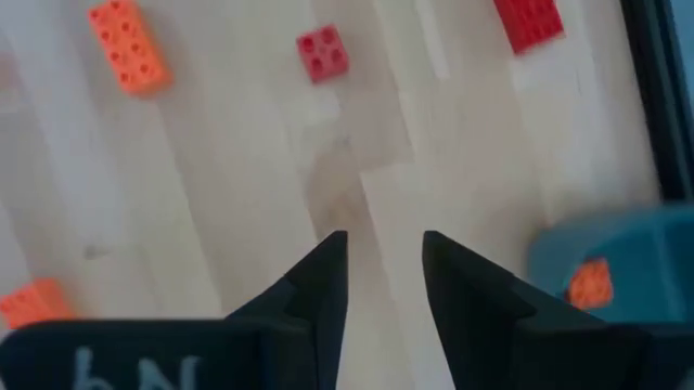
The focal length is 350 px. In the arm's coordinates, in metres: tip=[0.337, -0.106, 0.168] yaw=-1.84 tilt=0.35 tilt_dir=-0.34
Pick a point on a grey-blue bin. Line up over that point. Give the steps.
Grey-blue bin: pixel (640, 255)
Going straight down, the gripper lands at: (351, 215)
Error right in the image ≈ 0.249 m
Error up in the image ≈ -0.033 m
Image right, in the arm's axes = (cos(yaw), sin(yaw)) = (cos(-1.84), sin(-1.84)) = (-0.266, -0.964)
Image up, in the arm's axes = (-sin(yaw), cos(yaw)) = (0.964, -0.266)
Move = error right × image right + error up × image up = 0.249 × (-0.266, -0.964) + (-0.033) × (0.964, -0.266) = (-0.098, -0.231) m
Target = tip + move = (0.337, -0.106) + (-0.098, -0.231) = (0.239, -0.337) m
Distance to move = √((-0.098)² + (-0.231)²) = 0.251 m
Lined up already (within 0.02 m)? 0.251 ≥ 0.02, so no
